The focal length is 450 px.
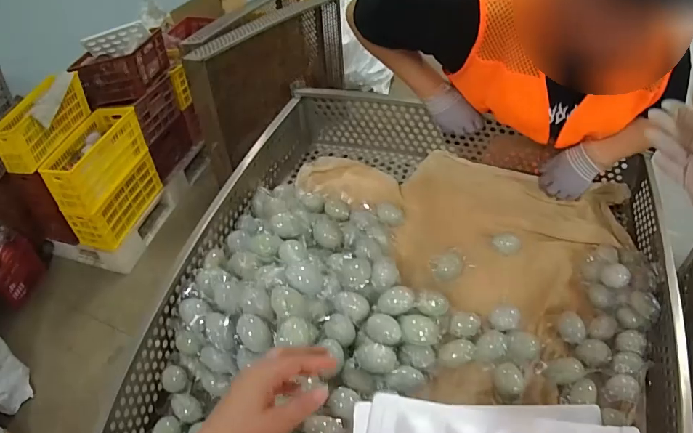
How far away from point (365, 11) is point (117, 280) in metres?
1.889

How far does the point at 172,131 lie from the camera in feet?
7.787

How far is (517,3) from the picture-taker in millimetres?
513

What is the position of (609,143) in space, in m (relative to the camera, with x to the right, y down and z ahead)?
(0.473, -0.154, 0.721)

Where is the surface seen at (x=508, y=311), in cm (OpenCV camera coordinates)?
(26.7, 15.6, 69.3)

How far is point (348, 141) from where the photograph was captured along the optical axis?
1092 mm

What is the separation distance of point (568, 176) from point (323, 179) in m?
0.507

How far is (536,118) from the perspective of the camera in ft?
2.383

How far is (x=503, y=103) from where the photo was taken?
2.445ft

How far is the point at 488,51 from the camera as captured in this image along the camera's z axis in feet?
2.149

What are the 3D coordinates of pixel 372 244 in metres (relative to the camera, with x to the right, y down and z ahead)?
(0.047, 0.050, 0.801)

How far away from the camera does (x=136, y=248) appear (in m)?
2.067

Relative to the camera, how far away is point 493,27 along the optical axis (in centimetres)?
61.5

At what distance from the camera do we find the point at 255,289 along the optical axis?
2.194 ft

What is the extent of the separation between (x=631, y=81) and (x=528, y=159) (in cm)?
35.1

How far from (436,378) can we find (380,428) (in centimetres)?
20.4
